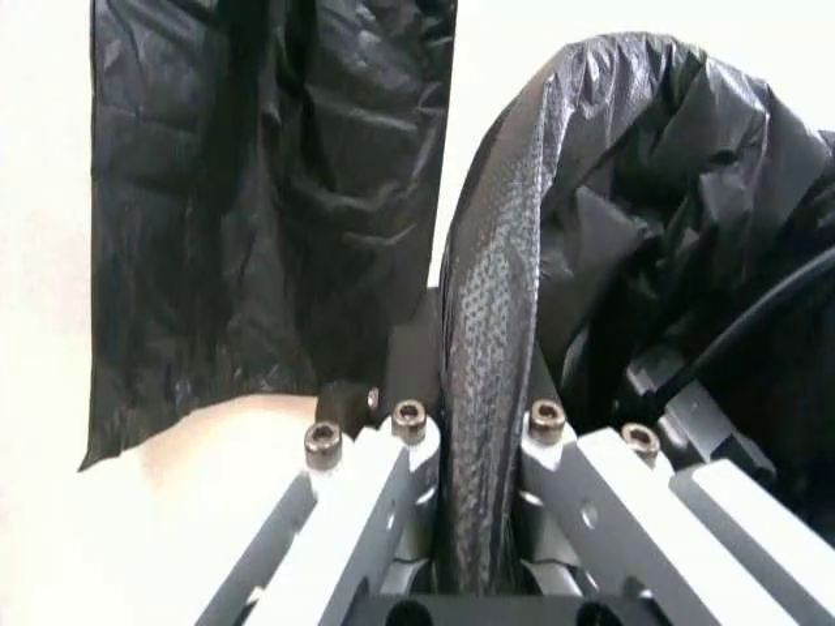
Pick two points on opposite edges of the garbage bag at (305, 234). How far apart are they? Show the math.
Physical size ≈ 26.2 cm
Opposite edges: (93, 229), (431, 237)
Size in the image = √((431 − 93)² + (237 − 229)²) = 338 px
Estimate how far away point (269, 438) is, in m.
0.414
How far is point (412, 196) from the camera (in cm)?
40.1
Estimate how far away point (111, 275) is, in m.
0.262
